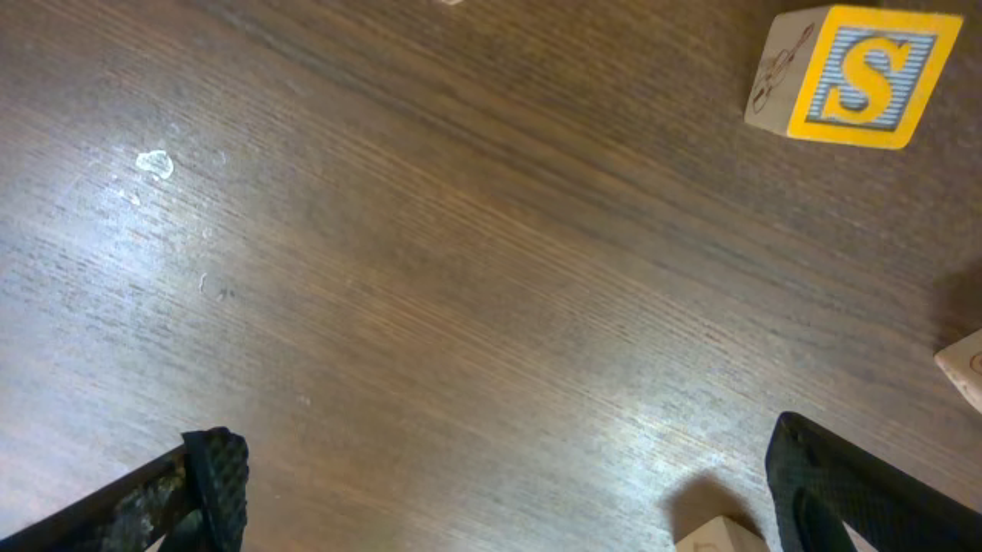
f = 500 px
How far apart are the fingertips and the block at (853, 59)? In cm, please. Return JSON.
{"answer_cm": 12.4}
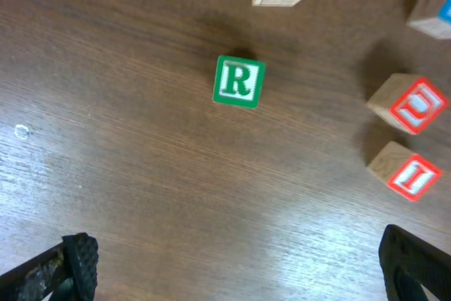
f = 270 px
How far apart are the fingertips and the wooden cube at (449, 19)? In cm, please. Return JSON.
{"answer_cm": 18.7}
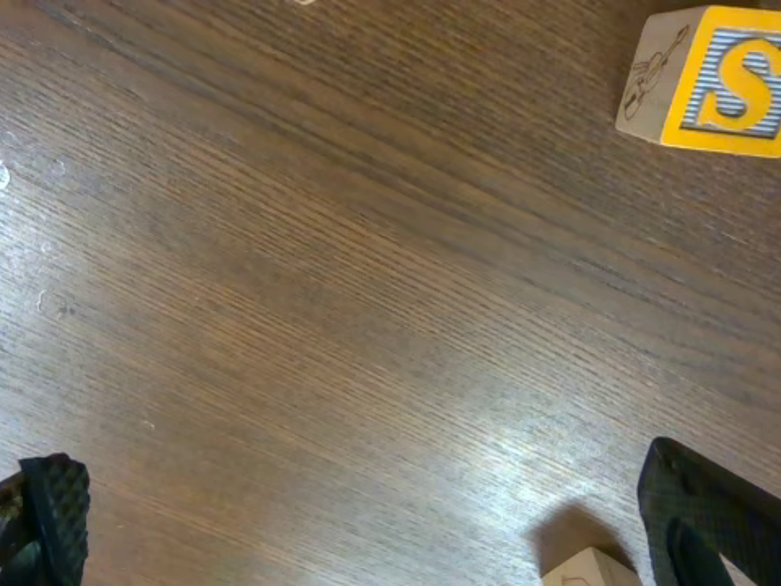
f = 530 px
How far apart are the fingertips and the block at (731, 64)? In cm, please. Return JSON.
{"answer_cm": 12.4}
